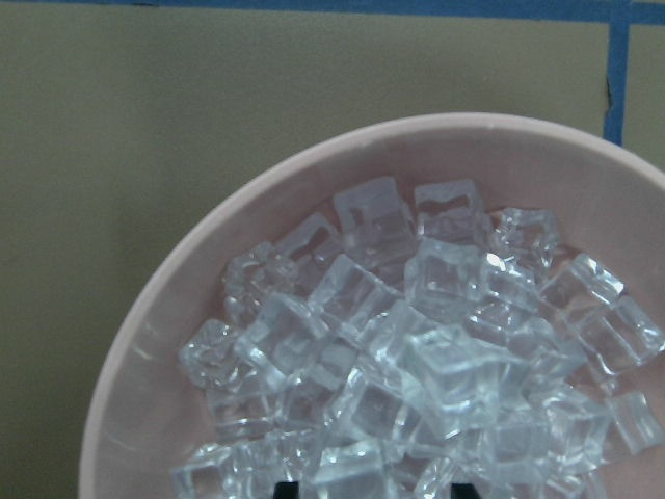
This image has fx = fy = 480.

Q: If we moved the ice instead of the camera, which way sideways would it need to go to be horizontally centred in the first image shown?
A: Left.
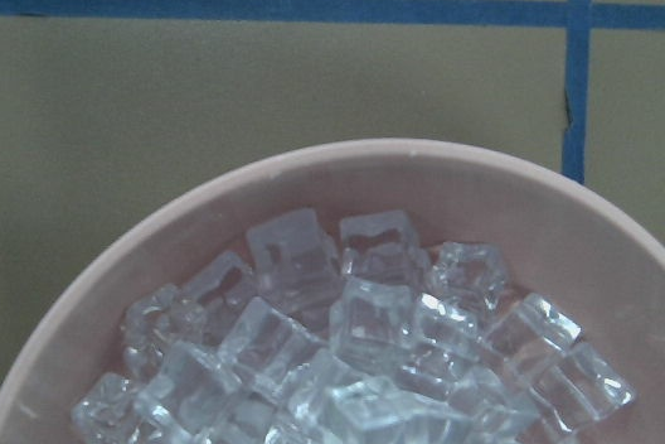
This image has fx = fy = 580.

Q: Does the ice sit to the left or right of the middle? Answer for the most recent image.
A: Right.
